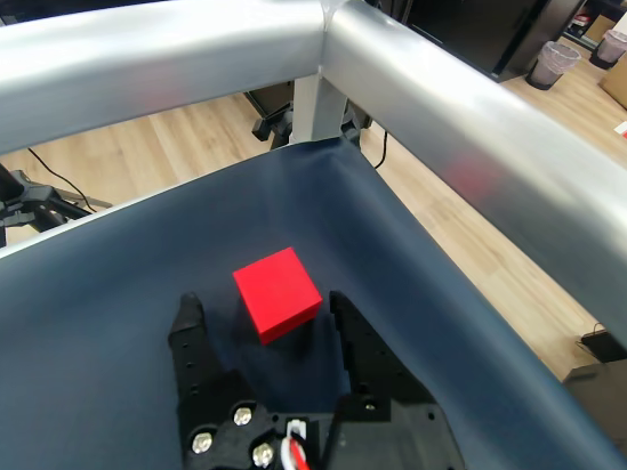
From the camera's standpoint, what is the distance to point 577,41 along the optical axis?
138.5 cm

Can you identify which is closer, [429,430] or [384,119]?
[429,430]

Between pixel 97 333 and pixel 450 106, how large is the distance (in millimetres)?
191

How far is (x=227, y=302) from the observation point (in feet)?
0.497

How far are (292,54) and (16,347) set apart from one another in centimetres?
19.5

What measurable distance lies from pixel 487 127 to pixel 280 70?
10.5cm

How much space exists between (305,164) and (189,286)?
113 mm

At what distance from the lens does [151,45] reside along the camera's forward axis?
10.9 centimetres

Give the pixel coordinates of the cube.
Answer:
[278,292]

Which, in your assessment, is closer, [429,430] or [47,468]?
[429,430]

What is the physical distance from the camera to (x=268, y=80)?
0.497 feet

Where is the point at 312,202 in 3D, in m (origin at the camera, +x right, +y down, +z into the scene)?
(-0.001, -0.022, 0.192)

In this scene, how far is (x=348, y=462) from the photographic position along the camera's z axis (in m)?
0.069

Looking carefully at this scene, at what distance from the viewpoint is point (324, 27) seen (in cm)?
14.4

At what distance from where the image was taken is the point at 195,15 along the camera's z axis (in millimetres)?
116

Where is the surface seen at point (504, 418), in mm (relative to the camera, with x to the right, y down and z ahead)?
(91, 87, 135)

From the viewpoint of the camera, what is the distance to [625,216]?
3.53 inches

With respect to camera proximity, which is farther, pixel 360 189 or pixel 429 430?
pixel 360 189
